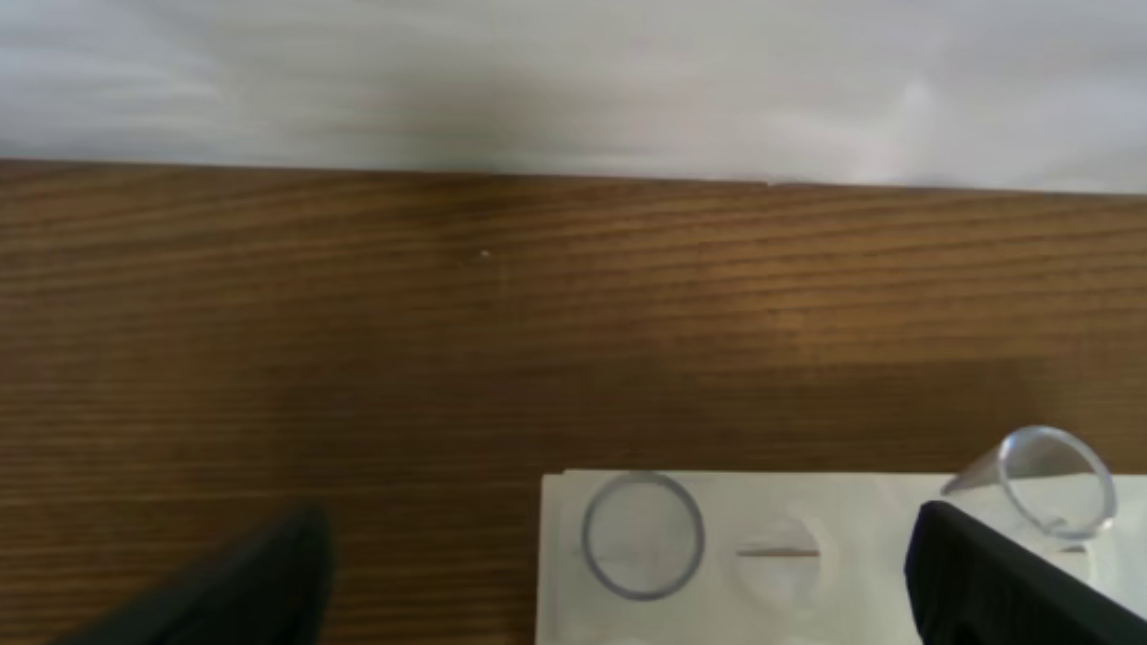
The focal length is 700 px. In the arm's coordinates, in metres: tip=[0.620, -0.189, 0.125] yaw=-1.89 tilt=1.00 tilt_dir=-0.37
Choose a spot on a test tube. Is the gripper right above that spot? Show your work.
Test tube: at (1033, 488)
Spot straight below the gripper: (598, 583)
Gap right in the picture ≈ 0.086 m
Gap up in the picture ≈ 0.021 m
Picture right, in the arm's axes = (cos(yaw), sin(yaw)) = (cos(-1.89), sin(-1.89)) = (-0.314, -0.949)
Picture up, in the arm's axes = (-sin(yaw), cos(yaw)) = (0.949, -0.314)
Move = gap right * picture right + gap up * picture up = 0.086 * (-0.314, -0.949) + 0.021 * (0.949, -0.314) = (-0.007, -0.088) m
New position = tip + move = (0.620, -0.189) + (-0.007, -0.088) = (0.613, -0.277) m
Distance to move = sqrt((-0.007)^2 + (-0.088)^2) = 0.088 m
Lined up (within 0.02 m)? 0.088 >= 0.02, so no
